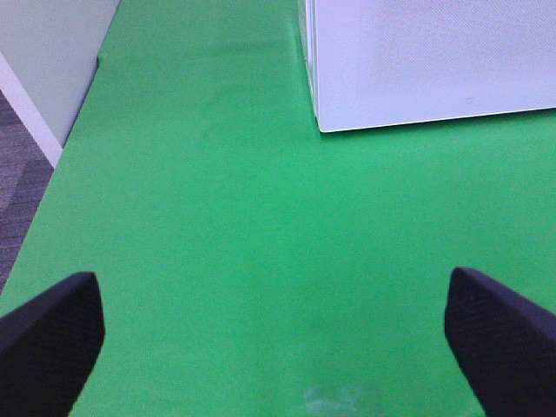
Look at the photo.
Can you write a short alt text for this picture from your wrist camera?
A mostly bare green surface with part of a pale boxy object at the top right and two dark gripper tips at the bottom corners.

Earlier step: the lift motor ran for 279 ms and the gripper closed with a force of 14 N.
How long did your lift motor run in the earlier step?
279 ms

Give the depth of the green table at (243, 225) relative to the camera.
Roughly 43 cm

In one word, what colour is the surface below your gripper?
Green

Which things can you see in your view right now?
I can see a green surface, part of a pale boxy object, two dark gripper tips, and a light grey area and a dark patch at the left edge.

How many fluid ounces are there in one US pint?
There are 16 US fluid ounces in one US pint.

